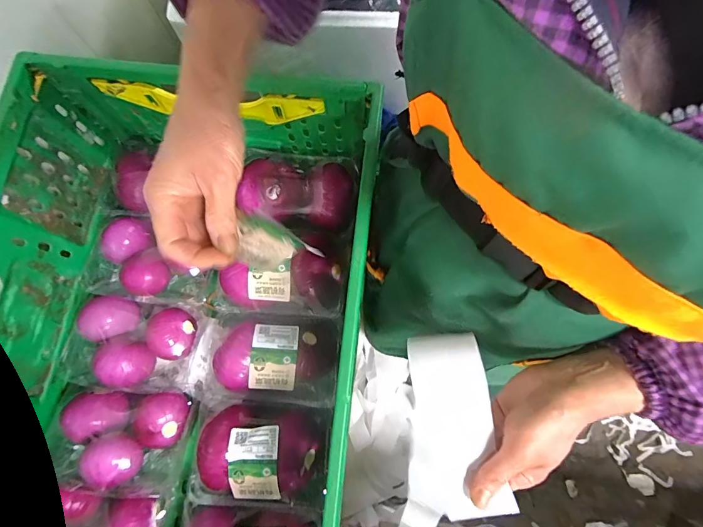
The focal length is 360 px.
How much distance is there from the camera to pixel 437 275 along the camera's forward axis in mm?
330

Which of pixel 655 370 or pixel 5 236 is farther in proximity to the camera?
pixel 5 236

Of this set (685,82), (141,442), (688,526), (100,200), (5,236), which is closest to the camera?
(685,82)

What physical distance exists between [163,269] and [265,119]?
0.24 meters

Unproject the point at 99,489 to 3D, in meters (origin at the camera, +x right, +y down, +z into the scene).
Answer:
(-0.281, 0.252, 0.398)

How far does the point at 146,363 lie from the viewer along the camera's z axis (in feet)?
1.50

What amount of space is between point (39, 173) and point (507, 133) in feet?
1.72

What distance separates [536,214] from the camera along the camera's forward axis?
0.18 metres

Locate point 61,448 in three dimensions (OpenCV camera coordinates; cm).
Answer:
(-36.4, 23.2, 44.8)

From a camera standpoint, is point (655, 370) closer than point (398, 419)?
Yes

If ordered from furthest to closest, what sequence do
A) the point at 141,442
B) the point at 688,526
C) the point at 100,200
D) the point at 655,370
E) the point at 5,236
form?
the point at 688,526 → the point at 100,200 → the point at 141,442 → the point at 5,236 → the point at 655,370

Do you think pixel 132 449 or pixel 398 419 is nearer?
pixel 132 449

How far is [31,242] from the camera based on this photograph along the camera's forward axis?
0.41m

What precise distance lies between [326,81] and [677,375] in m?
0.39

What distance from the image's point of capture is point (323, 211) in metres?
0.48

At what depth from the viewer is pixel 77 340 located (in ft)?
1.58

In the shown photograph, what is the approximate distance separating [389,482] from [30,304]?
1004mm

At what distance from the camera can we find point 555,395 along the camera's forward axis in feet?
0.94

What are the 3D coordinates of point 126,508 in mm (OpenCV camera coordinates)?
(-265, 288, 420)

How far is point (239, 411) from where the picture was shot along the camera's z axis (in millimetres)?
440

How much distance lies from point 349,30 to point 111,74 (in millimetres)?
333

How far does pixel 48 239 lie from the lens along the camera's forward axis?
432 millimetres

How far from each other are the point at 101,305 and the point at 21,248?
104 mm
